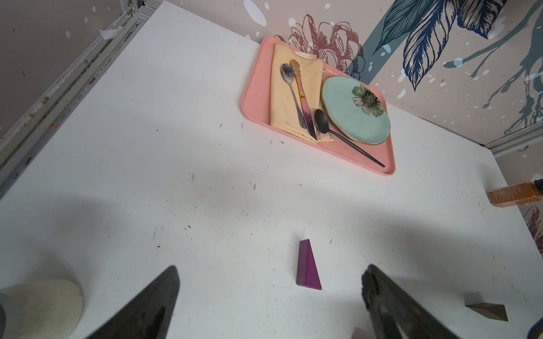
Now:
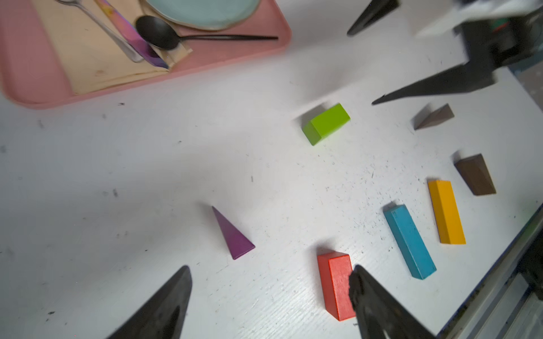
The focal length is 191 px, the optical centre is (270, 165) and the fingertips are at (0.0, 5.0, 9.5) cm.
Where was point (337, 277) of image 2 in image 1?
out of view
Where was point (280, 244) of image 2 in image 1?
[329, 306]
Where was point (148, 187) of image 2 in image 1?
[272, 197]
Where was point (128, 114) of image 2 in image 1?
[282, 150]
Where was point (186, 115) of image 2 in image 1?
[312, 172]
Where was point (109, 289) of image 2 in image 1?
[220, 240]
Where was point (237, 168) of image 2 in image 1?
[325, 227]
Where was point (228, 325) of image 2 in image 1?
[269, 334]
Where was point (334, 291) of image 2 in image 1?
out of view
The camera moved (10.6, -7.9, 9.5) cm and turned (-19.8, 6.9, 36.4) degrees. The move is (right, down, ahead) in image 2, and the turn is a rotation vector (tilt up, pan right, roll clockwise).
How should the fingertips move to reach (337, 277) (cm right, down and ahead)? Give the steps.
Same point in image 1: out of view, so can't triangulate
Depth ≈ 21.8 cm
Right of the camera ≈ 7.7 cm
Down from the camera ≈ 11.9 cm
Offset = (right, down, depth) - fingertips = (7.7, 11.9, 21.8) - (0.0, 5.0, 9.5) = (7.7, 6.9, 12.3) cm
Between the fingers? no
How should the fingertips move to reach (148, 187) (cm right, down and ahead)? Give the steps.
Same point in image 1: (272, 197)
Lens distortion: small
With the camera's turn undone = (272, 197) rotated by (19.8, -6.9, -36.4) degrees = (248, 134)
Shift in x = 248 - 148 = 100 px
Pixels from centre = 248 - 270 = -22 px
Depth = (focal length · move right - pixels from centre · move ahead) / shift = (191 · 10.6 - (-22) · 9.5) / 100 = (2024.6 - (-209)) / 100 = 2233.6 / 100 = 22.3 cm
Right of the camera ≈ -14.2 cm
Down from the camera ≈ 2.4 cm
Offset = (right, down, depth) - fingertips = (-14.2, 2.4, 22.3) - (0.0, 5.0, 9.5) = (-14.2, -2.6, 12.8) cm
Between the fingers? no
